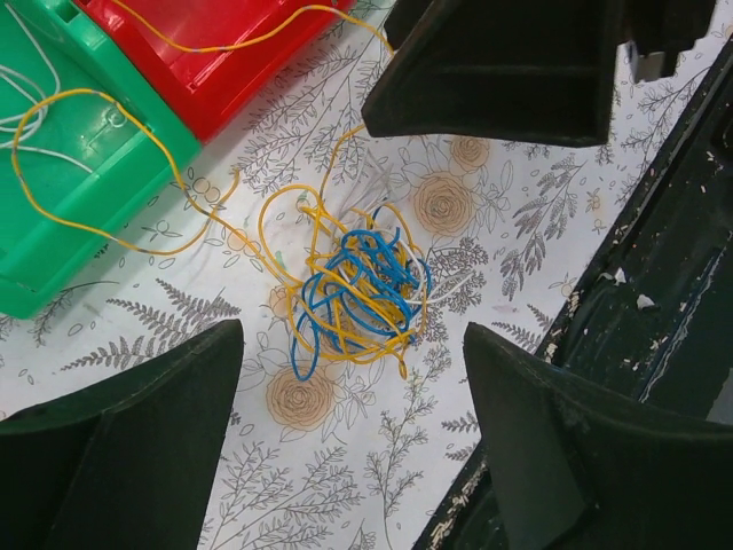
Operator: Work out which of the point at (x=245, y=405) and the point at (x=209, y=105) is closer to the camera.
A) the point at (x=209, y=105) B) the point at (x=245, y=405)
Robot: A)
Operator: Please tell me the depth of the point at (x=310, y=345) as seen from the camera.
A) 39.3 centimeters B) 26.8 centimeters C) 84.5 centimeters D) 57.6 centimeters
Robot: B)
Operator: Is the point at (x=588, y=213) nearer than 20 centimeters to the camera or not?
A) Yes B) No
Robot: B)
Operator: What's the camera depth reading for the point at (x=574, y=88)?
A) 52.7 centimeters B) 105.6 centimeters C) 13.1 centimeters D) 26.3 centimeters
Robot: C)
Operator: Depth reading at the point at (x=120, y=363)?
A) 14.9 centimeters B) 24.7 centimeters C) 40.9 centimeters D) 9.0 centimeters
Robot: B)
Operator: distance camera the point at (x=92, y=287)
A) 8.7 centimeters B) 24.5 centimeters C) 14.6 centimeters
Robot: B)
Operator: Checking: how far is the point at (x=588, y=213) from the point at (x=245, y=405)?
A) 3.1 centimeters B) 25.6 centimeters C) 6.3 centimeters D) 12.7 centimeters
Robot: B)
